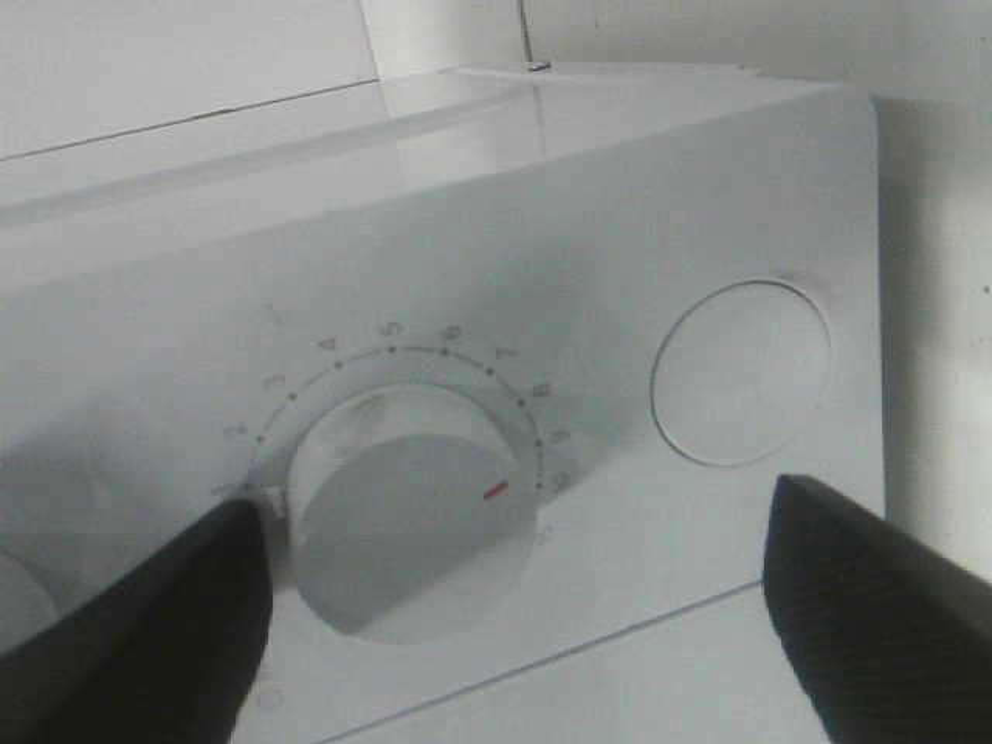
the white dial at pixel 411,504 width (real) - 36 mm
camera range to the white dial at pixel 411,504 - 112 mm
